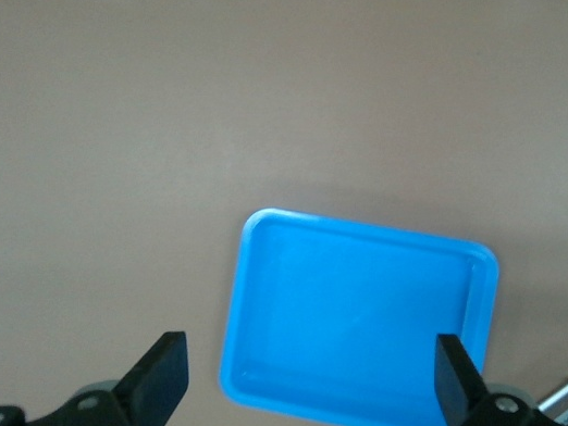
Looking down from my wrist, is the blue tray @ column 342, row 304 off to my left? No.
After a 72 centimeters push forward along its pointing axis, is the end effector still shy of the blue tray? No.
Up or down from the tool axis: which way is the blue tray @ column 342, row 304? Down.
